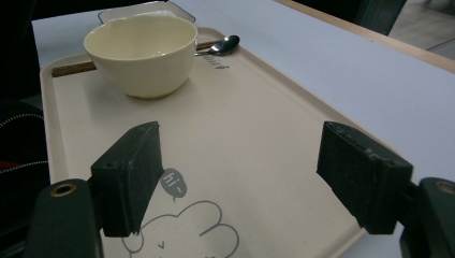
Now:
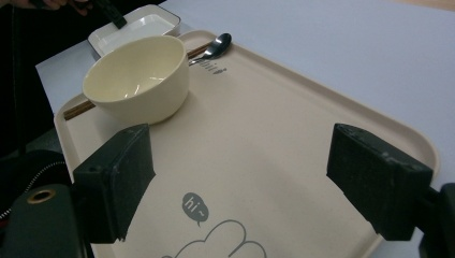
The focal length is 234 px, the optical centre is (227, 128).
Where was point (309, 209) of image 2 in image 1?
[289, 204]
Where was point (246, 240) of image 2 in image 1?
[221, 222]
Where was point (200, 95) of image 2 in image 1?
[198, 83]
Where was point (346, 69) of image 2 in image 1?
[340, 91]
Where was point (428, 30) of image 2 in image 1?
[415, 76]
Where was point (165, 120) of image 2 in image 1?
[159, 98]
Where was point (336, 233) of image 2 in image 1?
[312, 231]
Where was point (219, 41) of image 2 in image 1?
[228, 40]
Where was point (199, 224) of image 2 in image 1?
[174, 199]
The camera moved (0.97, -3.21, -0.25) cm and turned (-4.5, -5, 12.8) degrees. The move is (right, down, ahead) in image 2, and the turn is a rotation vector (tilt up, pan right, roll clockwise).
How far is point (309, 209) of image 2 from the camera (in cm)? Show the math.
In image 1: (289, 204)
Lens distortion: small
With the camera's turn undone = (289, 204) rotated by (4.5, 5, -12.8) degrees = (323, 168)
Shift in y = 168 - 209 = -41 px
Pixels from centre = 168 - 128 = 40 px
Depth = (focal length * move down - pixels from centre * move ahead) / shift = (234 * (-3.21) - 40 * (-0.25)) / (-41) = (-751.14 - (-10)) / (-41) = -741.14 / (-41) = 18.1 cm
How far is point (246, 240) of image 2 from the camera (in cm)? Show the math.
In image 1: (221, 222)
Lens distortion: small
With the camera's turn undone = (221, 222) rotated by (4.5, 5, -12.8) degrees = (260, 199)
Shift in y = 199 - 240 = -41 px
Pixels from centre = 199 - 128 = 71 px
Depth = (focal length * move down - pixels from centre * move ahead) / shift = (234 * (-3.21) - 71 * (-0.25)) / (-41) = (-751.14 - (-17.75)) / (-41) = -733.39 / (-41) = 17.9 cm
